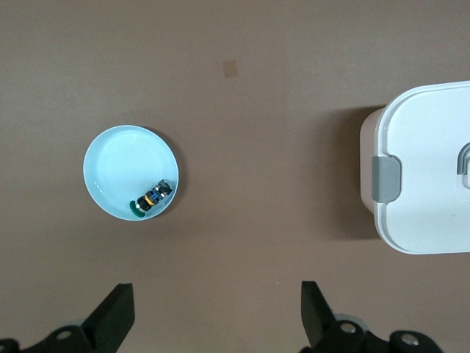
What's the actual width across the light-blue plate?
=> 18.8 cm
